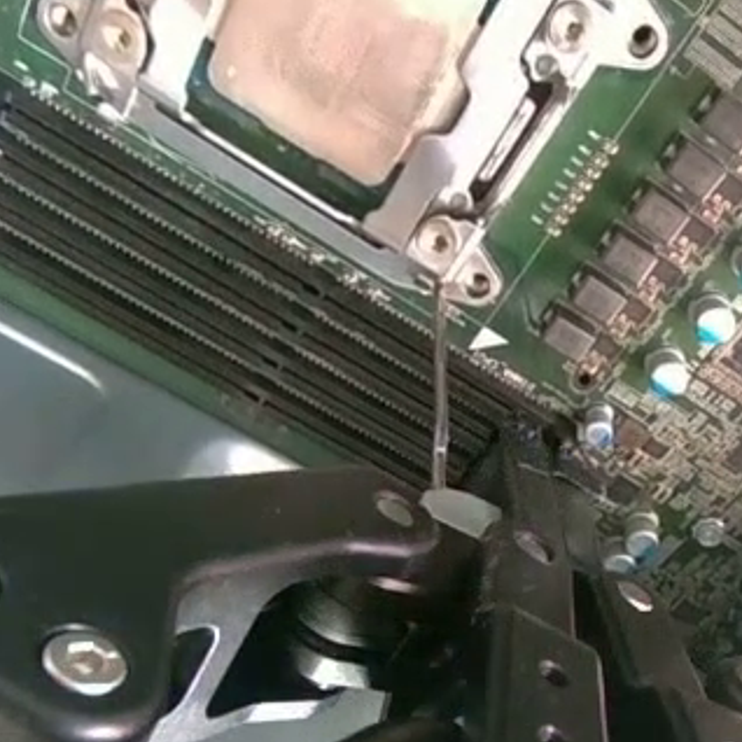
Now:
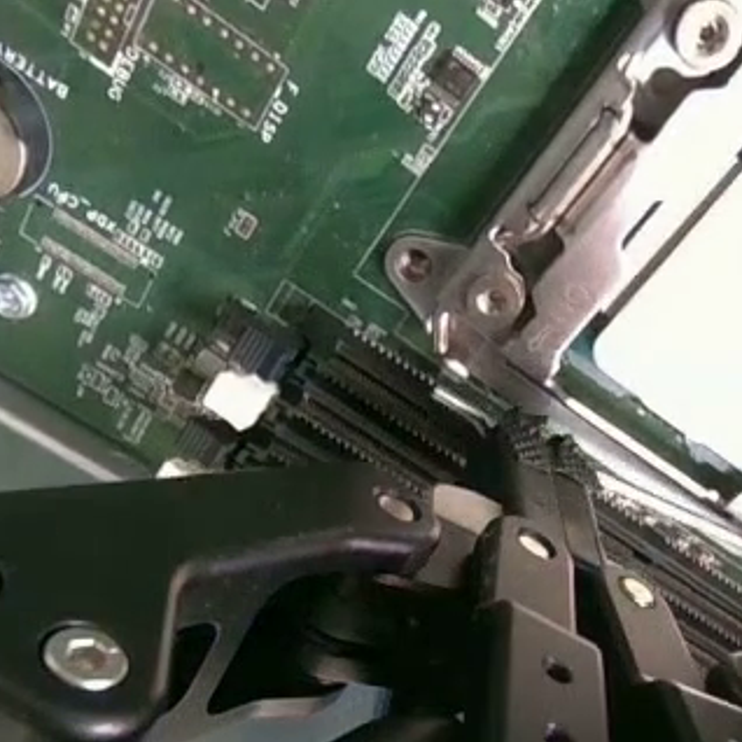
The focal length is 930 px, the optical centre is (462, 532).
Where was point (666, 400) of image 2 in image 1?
[282, 120]
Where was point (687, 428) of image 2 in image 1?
[306, 146]
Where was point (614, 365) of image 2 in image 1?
[231, 90]
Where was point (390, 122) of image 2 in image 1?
out of view
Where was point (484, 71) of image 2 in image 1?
out of view
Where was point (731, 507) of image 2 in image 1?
[366, 228]
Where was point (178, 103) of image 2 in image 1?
out of view
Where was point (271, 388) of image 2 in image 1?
out of view
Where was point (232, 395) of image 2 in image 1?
out of view
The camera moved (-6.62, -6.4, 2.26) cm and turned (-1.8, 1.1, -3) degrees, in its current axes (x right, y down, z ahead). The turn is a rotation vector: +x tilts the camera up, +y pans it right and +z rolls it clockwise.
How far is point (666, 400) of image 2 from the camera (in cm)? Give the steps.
Same point in image 1: (282, 120)
Lens distortion: small
With the camera's turn undone = (282, 120) rotated by (1.8, -1.1, 3) degrees = (284, 73)
Shift in x = 284 - 666 = -382 px
Pixels from centre = 284 - 462 = -178 px
Depth = (focal length * move right - pixels from centre * move ahead) / shift = (930 * (-6.62) - (-178) * 2.26) / (-382) = (-6156.6 - (-402.28)) / (-382) = -5754.32 / (-382) = 15.1 cm
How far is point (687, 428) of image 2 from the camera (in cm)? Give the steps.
Same point in image 1: (306, 146)
Lens distortion: small
With the camera's turn undone = (306, 146) rotated by (1.8, -1.1, 3) degrees = (307, 102)
Shift in x = 307 - 687 = -380 px
Pixels from centre = 307 - 462 = -155 px
Depth = (focal length * move right - pixels from centre * move ahead) / shift = (930 * (-6.62) - (-155) * 2.26) / (-380) = (-6156.6 - (-350.3)) / (-380) = -5806.3 / (-380) = 15.3 cm
